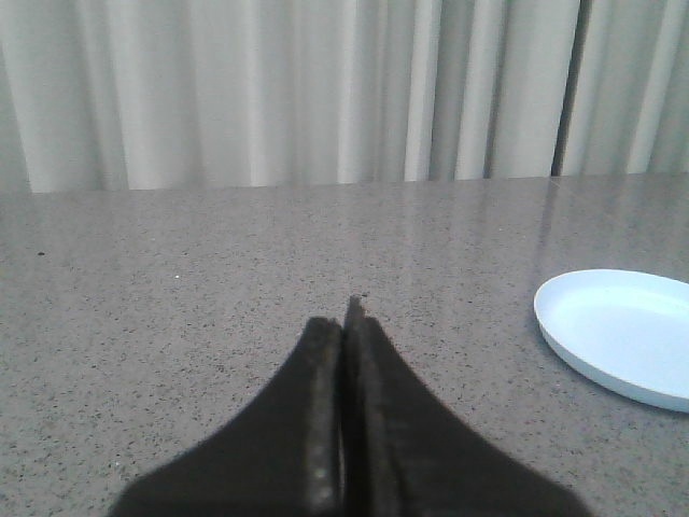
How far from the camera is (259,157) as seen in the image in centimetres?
78.0

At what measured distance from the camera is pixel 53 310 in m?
0.472

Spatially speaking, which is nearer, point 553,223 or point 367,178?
point 553,223

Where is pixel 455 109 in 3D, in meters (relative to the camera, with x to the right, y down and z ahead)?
(0.170, -0.193, 0.814)

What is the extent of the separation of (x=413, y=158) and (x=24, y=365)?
1.916ft

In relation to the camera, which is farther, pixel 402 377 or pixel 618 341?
pixel 618 341

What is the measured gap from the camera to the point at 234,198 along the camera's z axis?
74.7 centimetres

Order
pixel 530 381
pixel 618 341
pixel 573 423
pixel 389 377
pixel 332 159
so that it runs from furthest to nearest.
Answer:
1. pixel 332 159
2. pixel 618 341
3. pixel 530 381
4. pixel 573 423
5. pixel 389 377

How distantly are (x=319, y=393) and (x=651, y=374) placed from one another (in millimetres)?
396

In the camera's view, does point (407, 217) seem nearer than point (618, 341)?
No

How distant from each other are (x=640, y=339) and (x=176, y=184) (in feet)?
2.059

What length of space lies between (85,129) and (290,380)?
0.775m

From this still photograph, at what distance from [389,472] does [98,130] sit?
0.800 metres

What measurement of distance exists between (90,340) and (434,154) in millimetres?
577

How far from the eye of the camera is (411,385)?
0.292 feet

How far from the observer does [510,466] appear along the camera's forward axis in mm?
66

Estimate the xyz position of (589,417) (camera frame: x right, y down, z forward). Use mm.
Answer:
(164, 122, 357)

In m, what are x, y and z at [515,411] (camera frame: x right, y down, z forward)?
(0.115, 0.120, 0.361)

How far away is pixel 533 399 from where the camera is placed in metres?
0.373

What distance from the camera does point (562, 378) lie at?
15.51 inches

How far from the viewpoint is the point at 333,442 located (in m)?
0.074

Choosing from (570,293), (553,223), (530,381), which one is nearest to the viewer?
(530,381)

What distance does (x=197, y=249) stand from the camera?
23.36 inches
